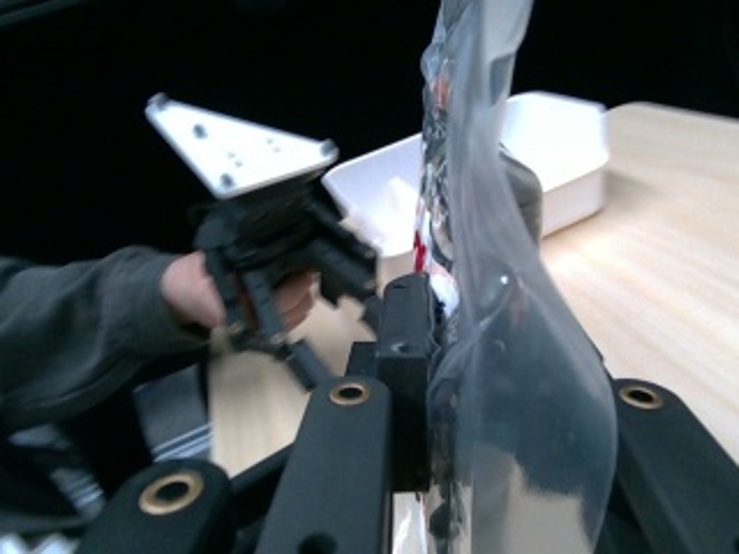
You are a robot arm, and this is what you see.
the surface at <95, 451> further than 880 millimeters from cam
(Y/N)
N.
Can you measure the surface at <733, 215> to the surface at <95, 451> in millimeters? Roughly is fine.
621 millimeters.
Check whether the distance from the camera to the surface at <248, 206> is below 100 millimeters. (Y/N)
N.
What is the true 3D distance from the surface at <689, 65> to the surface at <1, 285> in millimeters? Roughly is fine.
1504 millimeters.
